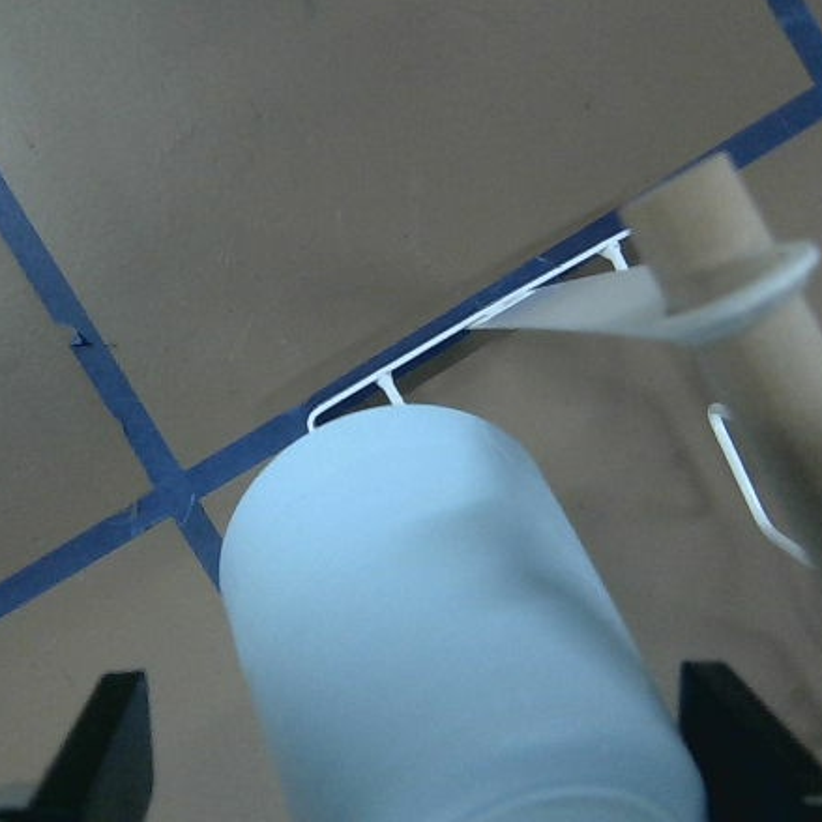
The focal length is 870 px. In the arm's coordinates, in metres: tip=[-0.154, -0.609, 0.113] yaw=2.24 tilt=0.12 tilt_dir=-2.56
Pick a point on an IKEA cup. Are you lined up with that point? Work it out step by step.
IKEA cup: at (452, 654)
Spot straight below the gripper: (409, 688)
Offset right in the image ≈ 0.004 m
Offset up in the image ≈ 0.016 m
Image right, in the arm's axes = (cos(yaw), sin(yaw)) = (cos(2.24), sin(2.24)) = (-0.620, 0.784)
Image up, in the arm's axes = (-sin(yaw), cos(yaw)) = (-0.784, -0.620)
Move = offset right × image right + offset up × image up = 0.004 × (-0.620, 0.784) + 0.016 × (-0.784, -0.620) = (-0.015, -0.007) m
Goal = tip + move = (-0.154, -0.609) + (-0.015, -0.007) = (-0.169, -0.616) m
Distance to move = √((-0.015)² + (-0.007)²) = 0.017 m
Lined up (within 0.02 m)? 0.017 < 0.02, so yes
